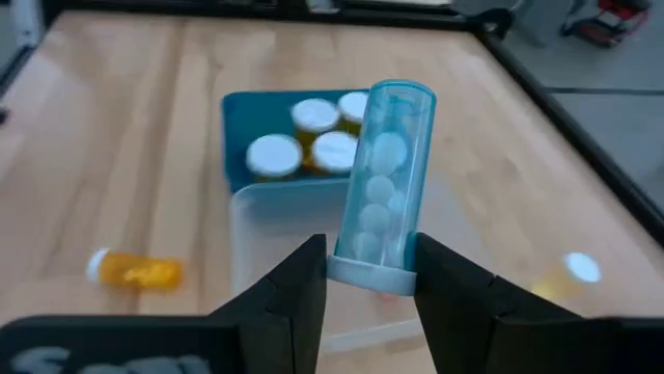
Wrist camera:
check: width of the slim teal white-capped bottle < 33 mm?
yes
Could you estimate how far the slim teal white-capped bottle is from the camera in mm?
~90 mm
